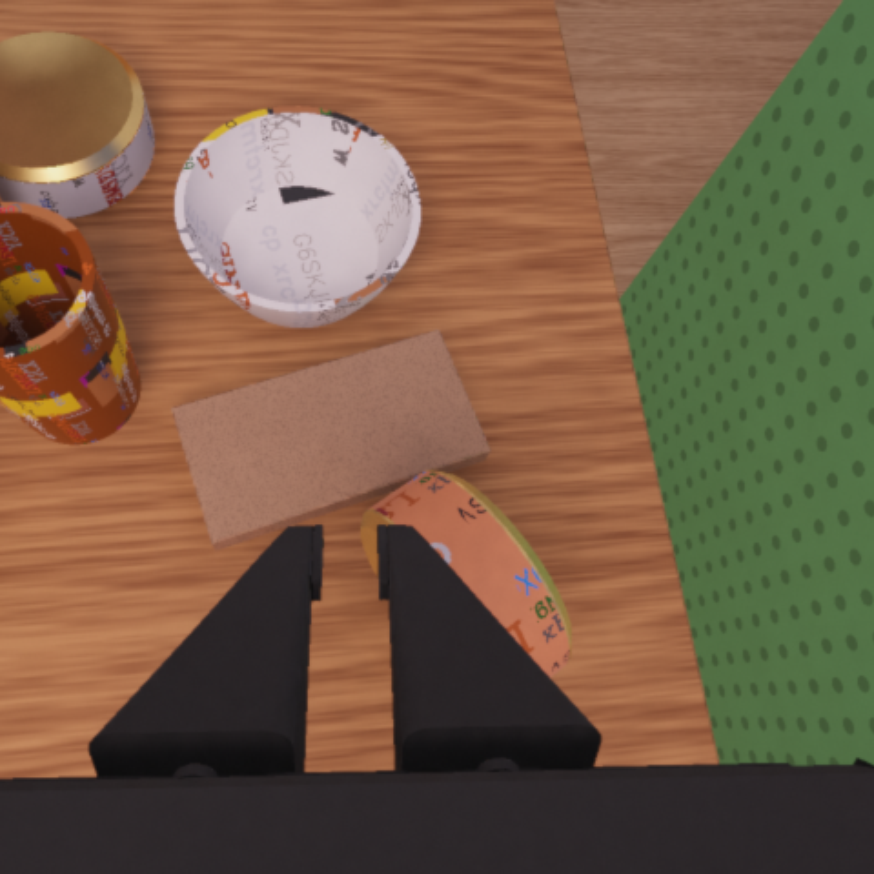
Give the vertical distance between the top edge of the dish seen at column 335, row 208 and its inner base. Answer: 36mm.
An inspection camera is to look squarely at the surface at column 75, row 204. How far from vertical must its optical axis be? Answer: 90°.
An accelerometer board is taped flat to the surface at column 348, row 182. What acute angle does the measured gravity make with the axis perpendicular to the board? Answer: 68°.
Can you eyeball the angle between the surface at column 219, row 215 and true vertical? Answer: 23°.
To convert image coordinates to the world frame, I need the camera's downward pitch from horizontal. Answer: 68°.
